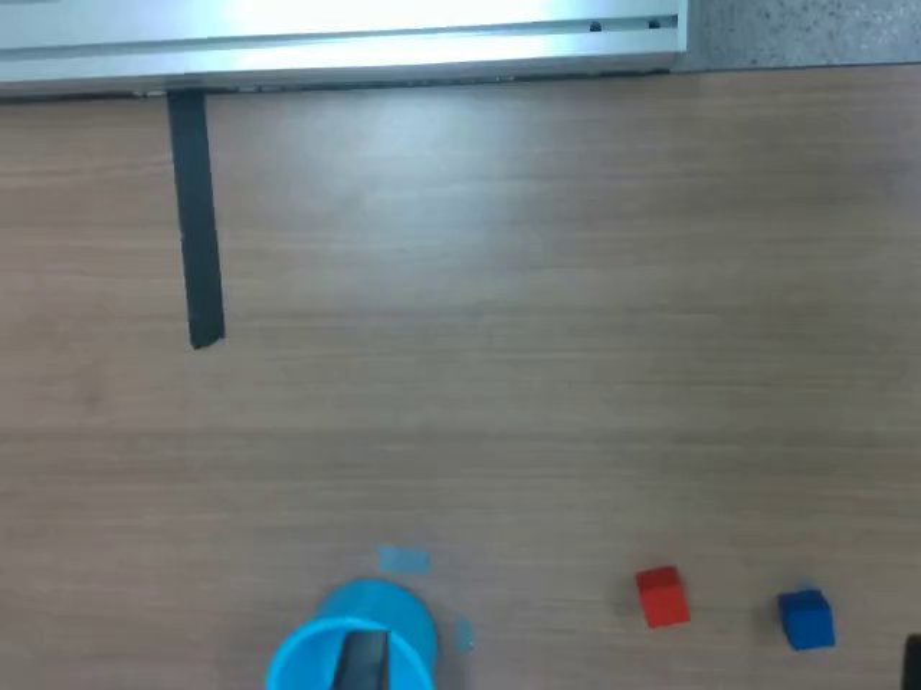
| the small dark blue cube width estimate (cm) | 2.8 |
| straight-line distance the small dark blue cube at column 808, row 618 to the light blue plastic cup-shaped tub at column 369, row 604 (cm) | 26.1 |
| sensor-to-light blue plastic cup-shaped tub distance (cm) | 53.7 |
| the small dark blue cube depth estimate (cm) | 52.6 |
